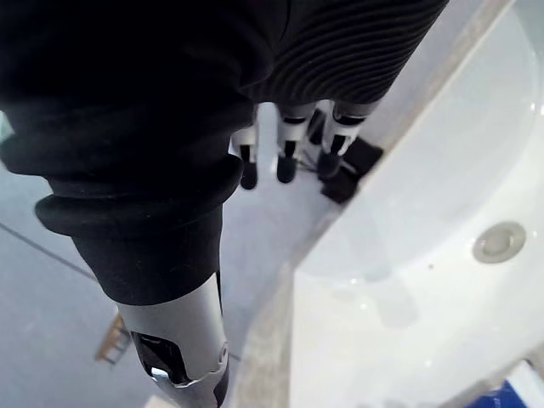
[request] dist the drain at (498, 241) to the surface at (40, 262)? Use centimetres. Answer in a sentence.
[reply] Measured in 3D, the distance from the drain at (498, 241) to the surface at (40, 262) is 92.7cm.
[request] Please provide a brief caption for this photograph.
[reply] Robotic hand beside a white basin
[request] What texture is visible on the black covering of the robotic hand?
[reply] The black covering has ridges and raised folds.
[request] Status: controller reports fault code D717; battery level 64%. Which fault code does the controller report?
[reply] D717
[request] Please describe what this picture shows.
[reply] A black and silver robotic hand is seen from its wrist camera, extended beside a glossy white basin with a round metal drain, with a pale floor below.
